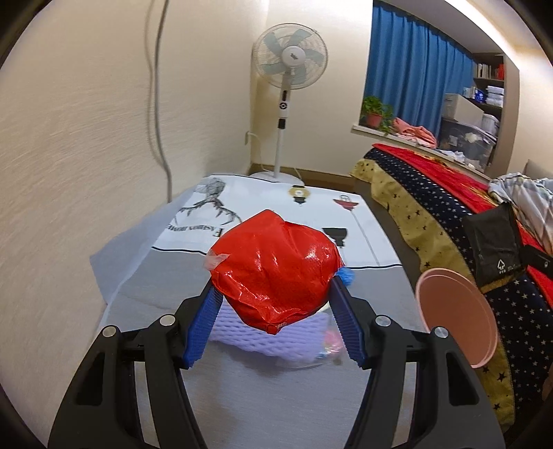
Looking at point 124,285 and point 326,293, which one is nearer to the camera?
point 326,293

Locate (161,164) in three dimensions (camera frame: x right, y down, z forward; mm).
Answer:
(-216, -115, 348)

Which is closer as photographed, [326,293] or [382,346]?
[382,346]

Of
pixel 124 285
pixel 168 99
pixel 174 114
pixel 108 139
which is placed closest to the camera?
pixel 108 139

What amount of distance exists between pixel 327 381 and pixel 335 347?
43 millimetres

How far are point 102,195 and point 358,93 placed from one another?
1.650 meters

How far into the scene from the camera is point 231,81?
0.677 metres

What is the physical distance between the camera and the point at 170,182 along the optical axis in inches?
15.36

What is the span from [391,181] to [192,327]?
36.12 inches

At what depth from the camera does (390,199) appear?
0.803m

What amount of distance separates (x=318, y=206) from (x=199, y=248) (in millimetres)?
316

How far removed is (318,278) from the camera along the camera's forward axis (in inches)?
4.30

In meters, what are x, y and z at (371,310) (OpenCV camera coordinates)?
(0.042, 0.037, 0.081)

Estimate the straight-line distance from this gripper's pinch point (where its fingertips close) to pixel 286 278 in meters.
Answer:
0.027

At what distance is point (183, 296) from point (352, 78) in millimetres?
1654

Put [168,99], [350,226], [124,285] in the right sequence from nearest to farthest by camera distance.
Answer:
[124,285] → [168,99] → [350,226]

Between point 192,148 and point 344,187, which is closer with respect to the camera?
point 192,148

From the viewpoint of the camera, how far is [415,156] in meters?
0.849

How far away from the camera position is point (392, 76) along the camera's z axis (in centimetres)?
161.4

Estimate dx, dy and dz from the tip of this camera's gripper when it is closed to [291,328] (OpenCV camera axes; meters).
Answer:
(0.016, 0.075, 0.078)

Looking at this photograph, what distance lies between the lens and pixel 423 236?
555 millimetres

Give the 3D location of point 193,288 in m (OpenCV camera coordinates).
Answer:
(-0.119, 0.090, 0.281)

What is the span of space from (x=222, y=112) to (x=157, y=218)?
1.611ft

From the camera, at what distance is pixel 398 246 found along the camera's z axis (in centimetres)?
71.0

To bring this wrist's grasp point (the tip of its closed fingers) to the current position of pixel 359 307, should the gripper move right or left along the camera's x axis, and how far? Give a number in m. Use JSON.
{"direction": "right", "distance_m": 0.037}

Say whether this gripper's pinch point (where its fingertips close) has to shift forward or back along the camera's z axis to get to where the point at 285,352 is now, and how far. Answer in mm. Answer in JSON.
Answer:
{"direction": "forward", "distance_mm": 49}

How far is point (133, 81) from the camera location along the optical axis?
19.5cm
